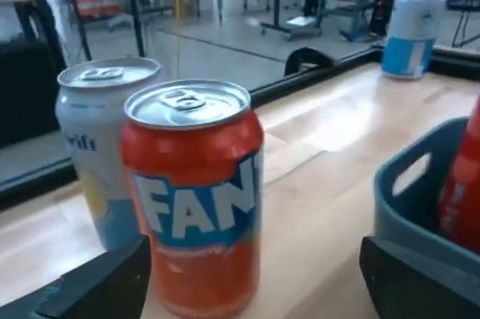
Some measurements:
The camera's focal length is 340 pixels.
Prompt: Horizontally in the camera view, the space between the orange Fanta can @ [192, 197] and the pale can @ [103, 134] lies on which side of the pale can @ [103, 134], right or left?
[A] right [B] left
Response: [A] right

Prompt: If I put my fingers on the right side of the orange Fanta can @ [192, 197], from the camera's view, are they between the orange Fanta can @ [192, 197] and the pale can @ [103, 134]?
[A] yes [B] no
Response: [B] no

